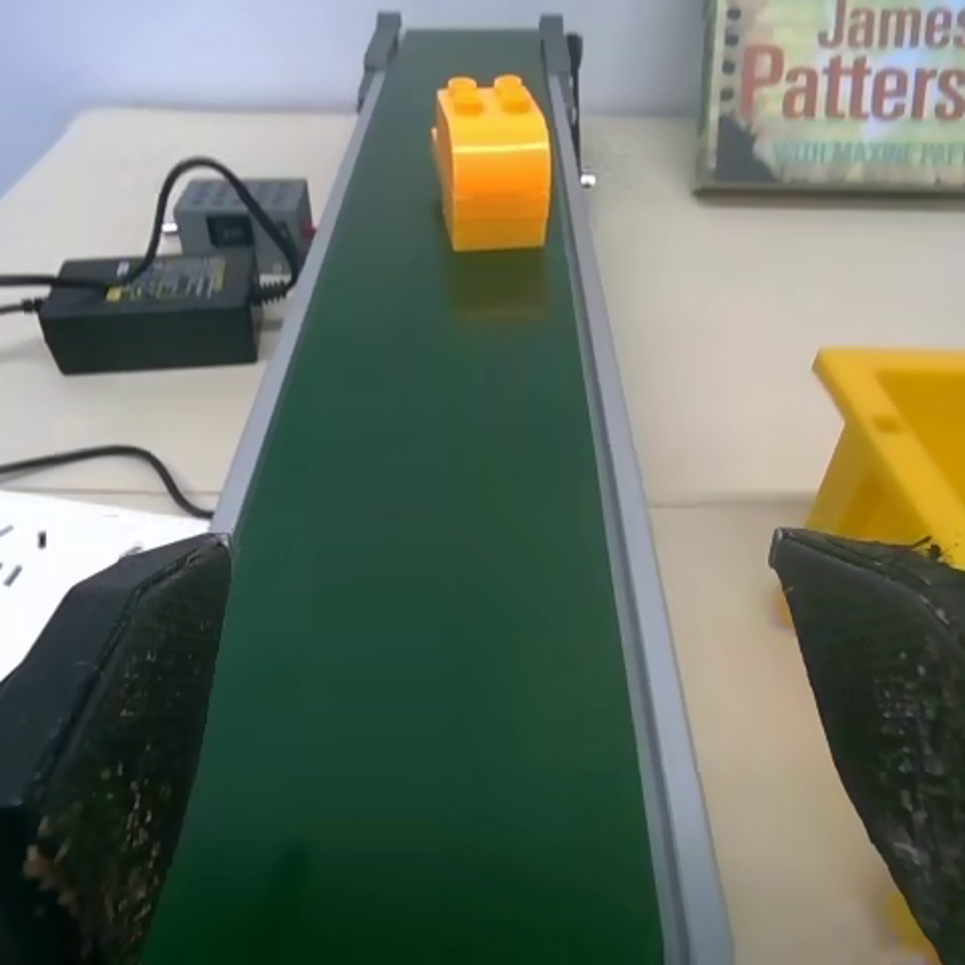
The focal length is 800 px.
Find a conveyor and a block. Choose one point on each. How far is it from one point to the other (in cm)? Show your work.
Conveyor: at (441, 606), depth: about 15.7 cm
Block: at (495, 163), depth: about 25.1 cm
Offset across the image: about 12.7 cm
Depth offset = 25.1 - 15.7 = 9.4 cm
Straight-line distance = sqrt(offset across the image^2 + depth offset^2) = sqrt(12.7^2 + 9.4^2) = 15.8 cm
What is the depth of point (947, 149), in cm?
44.1
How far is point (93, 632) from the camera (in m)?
0.069
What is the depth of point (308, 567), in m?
0.166
